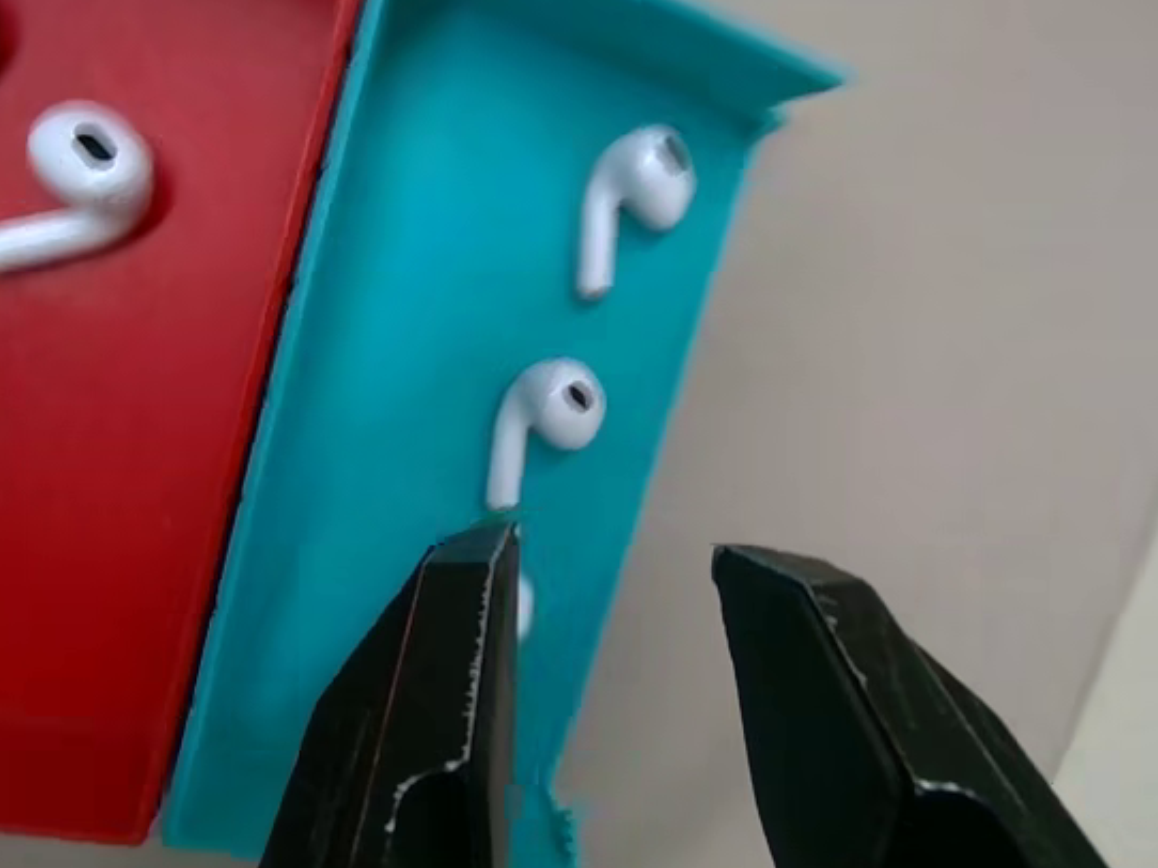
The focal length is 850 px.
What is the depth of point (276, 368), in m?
0.131
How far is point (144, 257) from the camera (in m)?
0.134
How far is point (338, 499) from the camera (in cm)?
14.9
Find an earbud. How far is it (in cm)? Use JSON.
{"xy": [90, 159], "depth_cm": 12.4}
